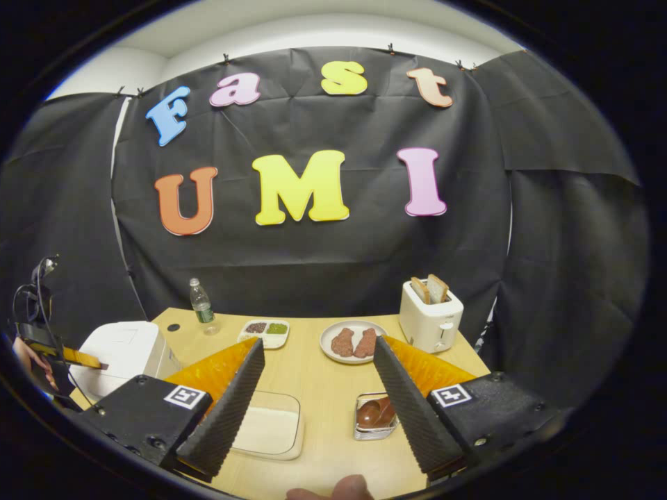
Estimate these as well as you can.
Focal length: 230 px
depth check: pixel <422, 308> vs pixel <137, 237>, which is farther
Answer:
pixel <137, 237>
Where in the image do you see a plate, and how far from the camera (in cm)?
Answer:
<357, 336>, 63.6 centimeters
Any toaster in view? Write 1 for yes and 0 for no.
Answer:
1
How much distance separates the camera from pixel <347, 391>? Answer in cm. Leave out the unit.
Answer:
42.4
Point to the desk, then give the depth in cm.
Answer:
<318, 378>, 47.4 centimeters
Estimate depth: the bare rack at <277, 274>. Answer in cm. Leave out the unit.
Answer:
no bare rack in this image
